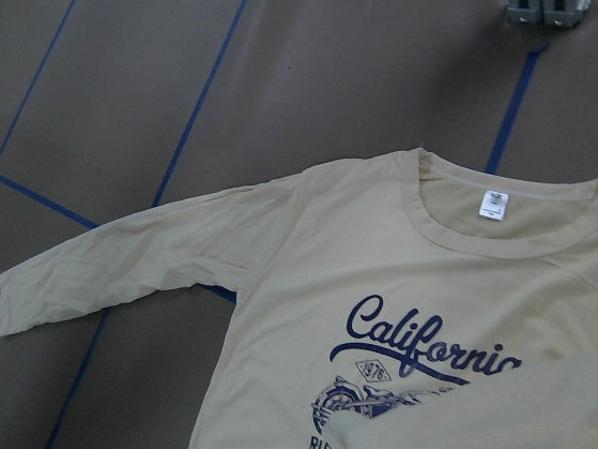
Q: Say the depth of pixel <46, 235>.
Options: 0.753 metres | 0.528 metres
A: 0.753 metres
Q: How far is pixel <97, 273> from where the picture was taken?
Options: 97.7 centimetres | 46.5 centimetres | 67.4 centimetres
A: 67.4 centimetres
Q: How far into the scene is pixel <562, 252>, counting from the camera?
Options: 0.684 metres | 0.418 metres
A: 0.418 metres
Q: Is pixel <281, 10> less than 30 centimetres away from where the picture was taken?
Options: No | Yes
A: No
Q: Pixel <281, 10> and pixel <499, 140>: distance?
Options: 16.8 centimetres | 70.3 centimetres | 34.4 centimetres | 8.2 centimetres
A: 34.4 centimetres
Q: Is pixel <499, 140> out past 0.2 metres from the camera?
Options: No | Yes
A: Yes
